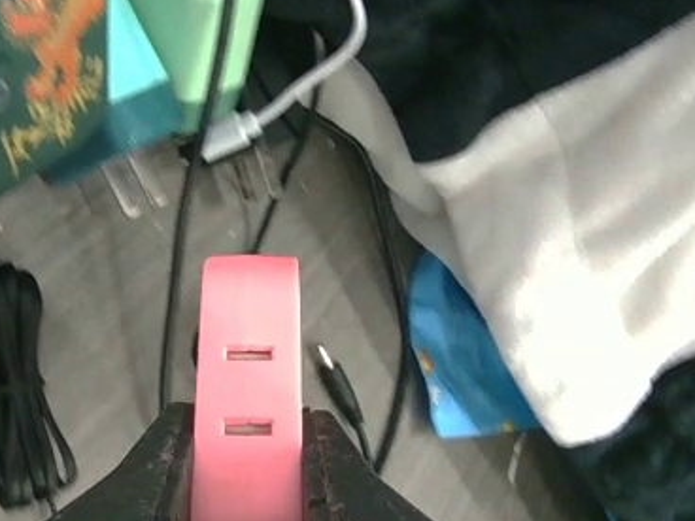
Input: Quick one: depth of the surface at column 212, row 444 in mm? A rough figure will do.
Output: 118
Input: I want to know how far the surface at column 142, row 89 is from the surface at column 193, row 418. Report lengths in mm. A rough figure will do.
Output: 112
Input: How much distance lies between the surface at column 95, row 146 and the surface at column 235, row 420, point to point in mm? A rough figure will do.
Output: 114
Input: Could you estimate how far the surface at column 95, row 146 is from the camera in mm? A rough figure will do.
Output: 209
